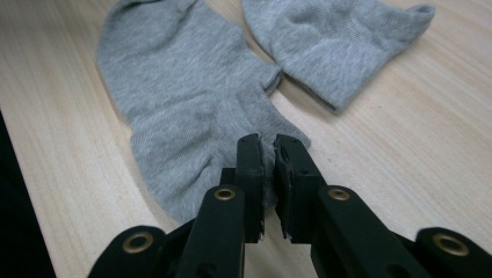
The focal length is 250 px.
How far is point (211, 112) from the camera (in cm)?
11.2
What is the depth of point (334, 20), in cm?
13.6
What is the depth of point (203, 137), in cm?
10.4
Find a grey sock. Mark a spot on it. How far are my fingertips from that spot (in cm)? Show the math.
Where the fingertips would meet: at (265, 153), depth ≈ 11.2 cm
Grey sock: at (188, 80), depth ≈ 12.6 cm
Ahead = object depth - fingertip depth = 12.6 - 11.2 = 1.4 cm
Right of the fingertips ≈ -3.7 cm
Down from the fingertips ≈ -3.6 cm
Distance = √(ahead² + right² + down²) = √(1.4² + (-3.7)² + (-3.6)²) = 5.3 cm
